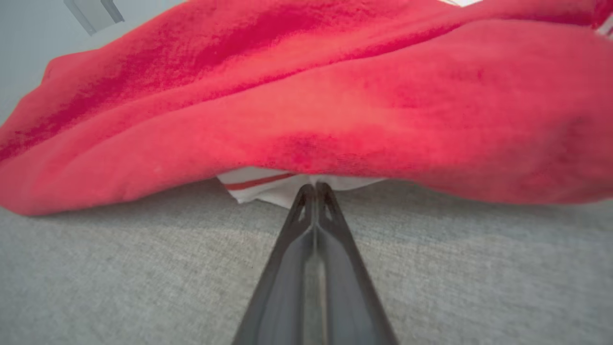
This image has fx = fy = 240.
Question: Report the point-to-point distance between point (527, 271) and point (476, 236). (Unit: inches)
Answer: 0.7 inches

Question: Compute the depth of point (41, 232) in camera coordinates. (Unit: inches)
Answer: 5.1 inches

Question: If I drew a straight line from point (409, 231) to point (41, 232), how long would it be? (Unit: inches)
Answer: 7.9 inches

